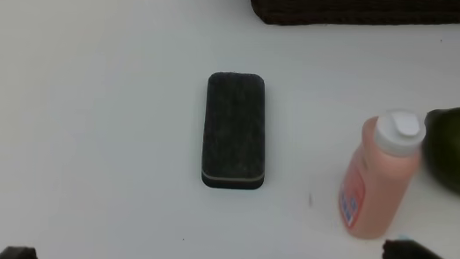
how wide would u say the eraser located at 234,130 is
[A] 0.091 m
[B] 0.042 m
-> [B]
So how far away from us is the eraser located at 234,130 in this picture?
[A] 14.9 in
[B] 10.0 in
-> [A]
